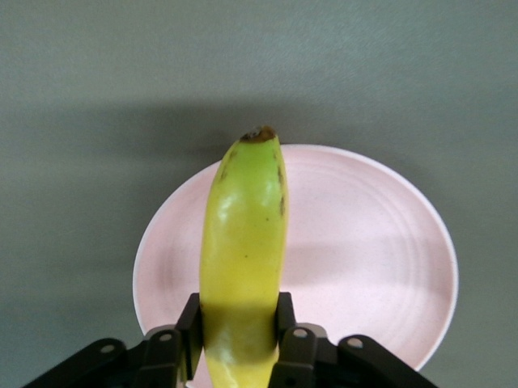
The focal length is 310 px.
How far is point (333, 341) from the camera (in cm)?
21.9
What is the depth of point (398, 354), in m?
0.21
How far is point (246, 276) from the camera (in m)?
0.13
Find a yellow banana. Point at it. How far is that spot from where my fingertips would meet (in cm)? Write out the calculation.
Where the fingertips would meet: at (240, 309), depth ≈ 16.4 cm
Yellow banana: at (244, 244), depth ≈ 12.6 cm
Ahead = object depth − fingertip depth = 12.6 − 16.4 = -3.8 cm
Right of the fingertips ≈ 0.4 cm
Down from the fingertips ≈ -4.0 cm
Straight-line distance = √(ahead² + right² + down²) = √((-3.8)² + 0.4² + (-4.0)²) = 5.5 cm
